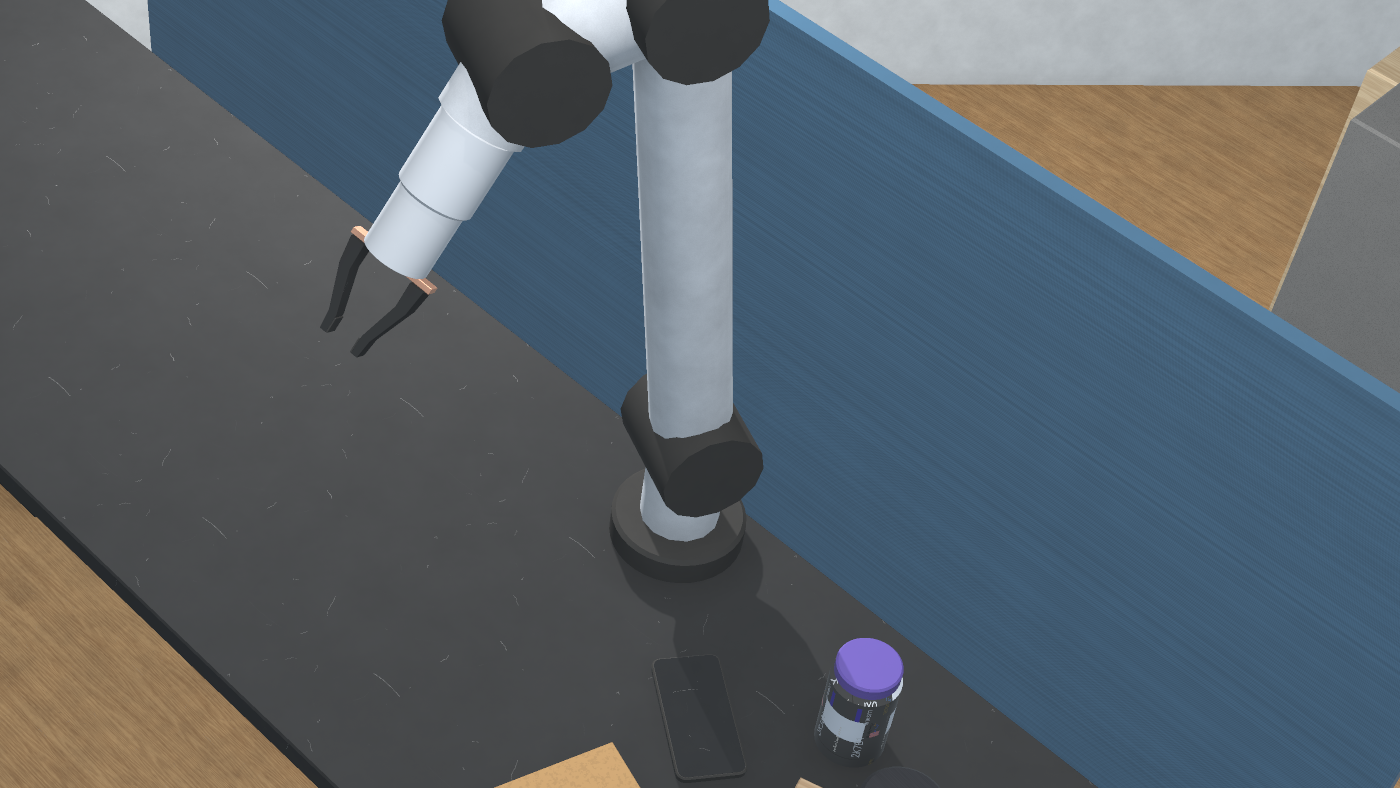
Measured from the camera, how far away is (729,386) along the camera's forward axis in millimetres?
2044

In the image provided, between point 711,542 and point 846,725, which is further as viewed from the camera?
point 711,542

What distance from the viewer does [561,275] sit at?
8.594ft

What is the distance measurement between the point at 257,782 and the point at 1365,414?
177.8 cm

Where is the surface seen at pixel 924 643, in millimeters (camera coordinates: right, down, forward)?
(256, 285, 2458)

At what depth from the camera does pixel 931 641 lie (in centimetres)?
244.7

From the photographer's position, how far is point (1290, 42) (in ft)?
14.68

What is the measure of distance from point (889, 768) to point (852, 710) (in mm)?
74

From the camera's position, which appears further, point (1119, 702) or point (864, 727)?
point (1119, 702)

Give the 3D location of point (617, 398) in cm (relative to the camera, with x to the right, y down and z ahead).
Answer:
(-10.2, 0.6, 266.1)

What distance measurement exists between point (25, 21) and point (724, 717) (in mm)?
1329

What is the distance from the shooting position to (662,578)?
217.1cm

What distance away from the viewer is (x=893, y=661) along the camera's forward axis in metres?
1.98

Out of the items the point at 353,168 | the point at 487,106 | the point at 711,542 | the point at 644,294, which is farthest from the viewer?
the point at 353,168

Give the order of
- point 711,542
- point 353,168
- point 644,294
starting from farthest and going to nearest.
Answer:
point 353,168 → point 711,542 → point 644,294

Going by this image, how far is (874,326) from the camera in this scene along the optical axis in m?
2.26

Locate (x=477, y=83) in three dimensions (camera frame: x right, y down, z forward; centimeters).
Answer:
(-17.6, -24.6, 170.6)

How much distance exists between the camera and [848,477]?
241.1 cm

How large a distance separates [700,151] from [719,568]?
543 millimetres

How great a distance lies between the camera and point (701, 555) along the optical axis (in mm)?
2162

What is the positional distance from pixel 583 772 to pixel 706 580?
292mm

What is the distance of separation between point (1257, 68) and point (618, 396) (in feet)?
7.71

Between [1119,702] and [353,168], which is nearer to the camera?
[1119,702]
